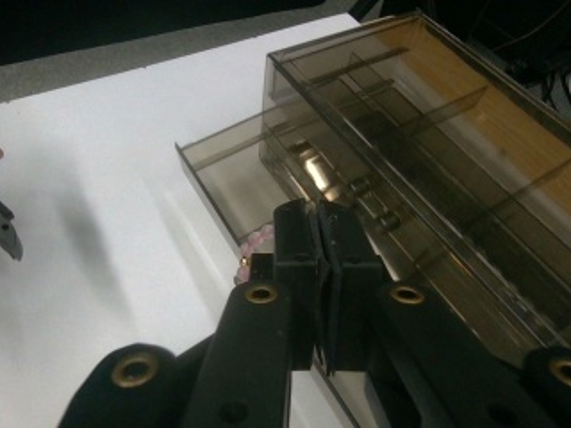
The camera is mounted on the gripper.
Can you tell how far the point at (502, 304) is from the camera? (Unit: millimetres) ~167 mm.
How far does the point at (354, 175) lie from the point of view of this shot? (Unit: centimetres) ~22.0 cm.
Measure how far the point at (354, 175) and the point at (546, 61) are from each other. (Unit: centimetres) ~153.8 cm.
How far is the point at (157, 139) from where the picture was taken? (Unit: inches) ~13.1 in.
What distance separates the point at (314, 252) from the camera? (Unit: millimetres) ~85 mm.
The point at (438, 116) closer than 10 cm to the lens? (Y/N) N.
